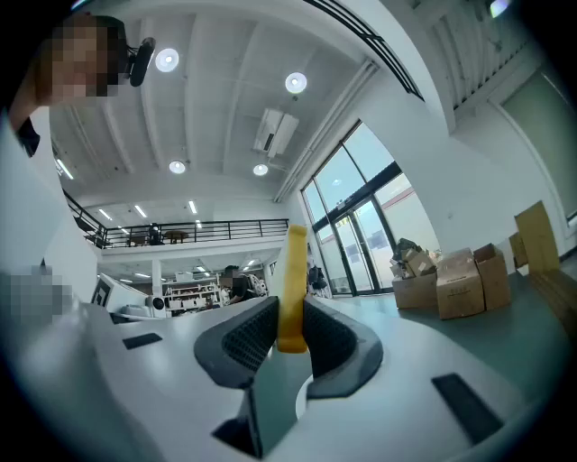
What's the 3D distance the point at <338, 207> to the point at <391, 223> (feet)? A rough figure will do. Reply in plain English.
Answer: As the crow flies, the point at <338, 207> to the point at <391, 223> is 6 feet.
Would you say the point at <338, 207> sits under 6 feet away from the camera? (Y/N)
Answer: N
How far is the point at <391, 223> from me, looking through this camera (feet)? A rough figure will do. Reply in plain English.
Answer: The camera sees the point at <391, 223> at a depth of 9 feet.
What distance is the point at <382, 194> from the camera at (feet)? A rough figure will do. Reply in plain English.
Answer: Measured from the camera, the point at <382, 194> is 9 feet away.
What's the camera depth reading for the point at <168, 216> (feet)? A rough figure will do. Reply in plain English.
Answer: Looking through the camera, the point at <168, 216> is about 16 feet away.
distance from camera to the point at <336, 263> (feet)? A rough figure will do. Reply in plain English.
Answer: The camera sees the point at <336, 263> at a depth of 14 feet.
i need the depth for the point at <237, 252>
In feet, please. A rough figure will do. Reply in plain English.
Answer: The camera sees the point at <237, 252> at a depth of 15 feet.
